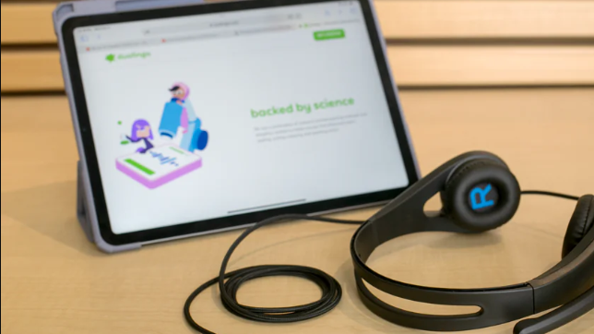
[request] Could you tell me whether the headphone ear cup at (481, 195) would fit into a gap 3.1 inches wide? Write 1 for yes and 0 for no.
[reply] 1
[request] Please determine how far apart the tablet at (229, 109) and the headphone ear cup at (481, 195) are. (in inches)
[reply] 8.0 inches.
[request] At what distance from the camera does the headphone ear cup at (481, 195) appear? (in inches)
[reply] 34.5 inches.
